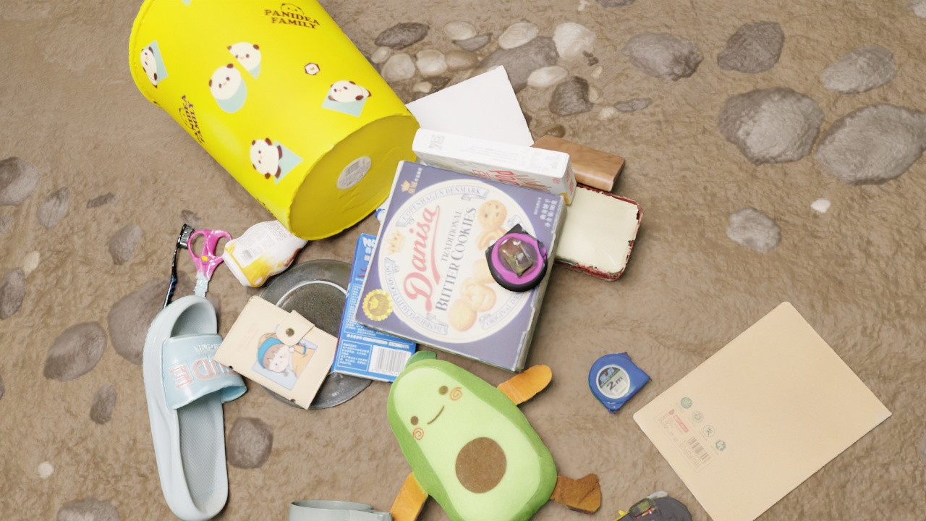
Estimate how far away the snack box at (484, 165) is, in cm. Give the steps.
Edges: (414, 137), (576, 182)
Real span ≈ 17.2 cm
Span in the image = sqrt((576 - 414)^2 + (182 - 137)^2) = 168 px
Focal length ≈ 660 px
Distance from the camera = focal length * real span / span in the image = 660 * 17.2 / 168 = 67.6 cm
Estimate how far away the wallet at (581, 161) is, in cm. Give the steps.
Edges: (532, 145), (620, 172)
Real span ≈ 10.3 cm
Span in the image = sqrt((620 - 532)^2 + (172 - 145)^2) = 92 px
Distance from the camera = focal length * real span / span in the image = 660 * 10.3 / 92 = 73.9 cm
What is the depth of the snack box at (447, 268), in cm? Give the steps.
Edges: (484, 178), (438, 349)
Real span ≈ 18.3 cm
Span in the image = sqrt((484 - 438)^2 + (349 - 178)^2) = 177 px
Distance from the camera = focal length * real span / span in the image = 660 * 18.3 / 177 = 68.2 cm
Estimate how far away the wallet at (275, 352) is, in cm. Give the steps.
Edges: (233, 324), (327, 374)
Real span ≈ 11.7 cm
Span in the image = sqrt((327 - 233)^2 + (374 - 324)^2) = 106 px
Distance from the camera = focal length * real span / span in the image = 660 * 11.7 / 106 = 72.8 cm
